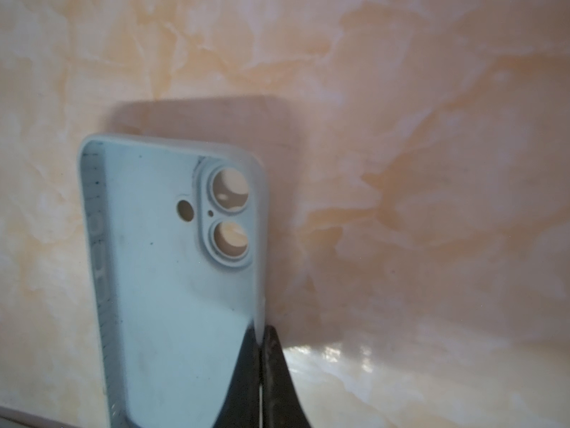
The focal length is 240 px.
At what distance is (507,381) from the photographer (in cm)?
8.4

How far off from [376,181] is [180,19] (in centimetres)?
7.7

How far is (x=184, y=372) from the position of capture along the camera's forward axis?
106mm

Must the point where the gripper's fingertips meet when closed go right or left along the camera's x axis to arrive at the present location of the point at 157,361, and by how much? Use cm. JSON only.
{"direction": "left", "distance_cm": 5.0}

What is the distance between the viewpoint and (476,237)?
0.07 meters

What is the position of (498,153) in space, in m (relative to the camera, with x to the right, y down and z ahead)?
(0.056, -0.015, 0.069)

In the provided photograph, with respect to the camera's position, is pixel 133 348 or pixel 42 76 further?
pixel 133 348

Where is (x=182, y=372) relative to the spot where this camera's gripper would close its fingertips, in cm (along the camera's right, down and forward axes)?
(-3.7, 1.9, 0.9)

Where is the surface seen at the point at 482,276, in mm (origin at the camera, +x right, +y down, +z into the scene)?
(57, 17, 77)

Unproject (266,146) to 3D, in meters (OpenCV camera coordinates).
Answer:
(-0.006, -0.021, 0.077)

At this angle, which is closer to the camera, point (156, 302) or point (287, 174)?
point (287, 174)

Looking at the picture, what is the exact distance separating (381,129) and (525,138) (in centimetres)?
3.4

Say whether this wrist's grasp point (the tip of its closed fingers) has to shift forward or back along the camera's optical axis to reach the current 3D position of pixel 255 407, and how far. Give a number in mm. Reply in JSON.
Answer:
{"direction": "back", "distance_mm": 34}

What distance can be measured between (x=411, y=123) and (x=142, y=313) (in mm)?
122

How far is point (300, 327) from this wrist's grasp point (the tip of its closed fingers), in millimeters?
18

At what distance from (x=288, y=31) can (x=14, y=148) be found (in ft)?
0.41

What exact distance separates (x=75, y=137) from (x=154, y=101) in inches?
1.56

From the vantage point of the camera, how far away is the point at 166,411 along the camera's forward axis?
0.12m

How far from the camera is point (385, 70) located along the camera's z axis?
0.07m

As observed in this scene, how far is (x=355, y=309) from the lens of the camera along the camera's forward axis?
0.280ft

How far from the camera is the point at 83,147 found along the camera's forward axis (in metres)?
0.08

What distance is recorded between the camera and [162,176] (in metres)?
0.08

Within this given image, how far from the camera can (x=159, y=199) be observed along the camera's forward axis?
84 millimetres

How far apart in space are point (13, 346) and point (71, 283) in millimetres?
69

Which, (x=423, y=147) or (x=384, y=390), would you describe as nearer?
(x=423, y=147)
